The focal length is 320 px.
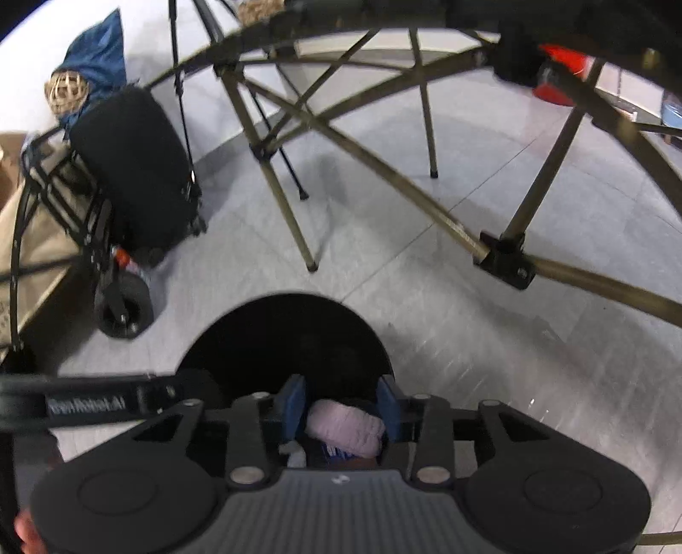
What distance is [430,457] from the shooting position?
0.06 metres

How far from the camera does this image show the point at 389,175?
0.24m

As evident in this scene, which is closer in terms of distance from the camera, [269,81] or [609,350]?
[609,350]

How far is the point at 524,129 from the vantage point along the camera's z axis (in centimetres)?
82.3

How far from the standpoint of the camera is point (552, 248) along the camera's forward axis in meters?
0.56

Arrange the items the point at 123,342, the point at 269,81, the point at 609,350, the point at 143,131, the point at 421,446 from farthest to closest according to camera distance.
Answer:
1. the point at 269,81
2. the point at 123,342
3. the point at 143,131
4. the point at 609,350
5. the point at 421,446

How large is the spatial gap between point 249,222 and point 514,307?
0.72 meters

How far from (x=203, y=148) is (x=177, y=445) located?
4.438 ft

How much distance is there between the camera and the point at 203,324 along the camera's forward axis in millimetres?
690

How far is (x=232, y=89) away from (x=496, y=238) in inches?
15.48

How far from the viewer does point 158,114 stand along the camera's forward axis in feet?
2.07

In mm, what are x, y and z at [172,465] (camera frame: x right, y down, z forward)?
(-36, 33, 54)

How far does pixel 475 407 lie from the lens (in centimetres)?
44.1

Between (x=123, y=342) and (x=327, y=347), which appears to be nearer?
(x=327, y=347)

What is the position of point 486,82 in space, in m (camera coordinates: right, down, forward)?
(0.686, -1.069, 1.108)

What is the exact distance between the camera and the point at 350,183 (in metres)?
0.84

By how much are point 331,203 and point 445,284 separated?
15.72 inches

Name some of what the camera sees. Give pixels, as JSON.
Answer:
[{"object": "blue-printed wrapper", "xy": [337, 453]}]
